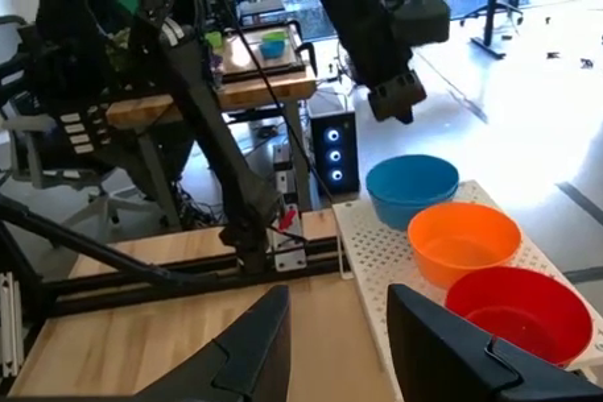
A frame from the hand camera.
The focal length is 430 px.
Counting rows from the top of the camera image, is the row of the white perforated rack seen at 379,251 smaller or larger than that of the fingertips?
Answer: Smaller
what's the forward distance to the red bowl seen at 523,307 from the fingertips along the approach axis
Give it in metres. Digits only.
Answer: 0.272
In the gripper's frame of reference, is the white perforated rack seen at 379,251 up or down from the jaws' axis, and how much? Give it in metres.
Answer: 0.152 down
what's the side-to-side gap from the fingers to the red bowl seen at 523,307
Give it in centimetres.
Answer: 20.0 to the right
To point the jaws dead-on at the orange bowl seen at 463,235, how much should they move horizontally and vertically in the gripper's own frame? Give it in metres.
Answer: 0.174 to the right, 0.125 down
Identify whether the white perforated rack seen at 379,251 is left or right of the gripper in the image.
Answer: right
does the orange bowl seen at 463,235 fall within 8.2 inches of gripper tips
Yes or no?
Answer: No
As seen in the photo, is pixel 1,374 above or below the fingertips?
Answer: Below
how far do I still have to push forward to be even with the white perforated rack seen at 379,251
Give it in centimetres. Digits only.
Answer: 39.7
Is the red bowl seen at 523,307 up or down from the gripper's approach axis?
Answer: down
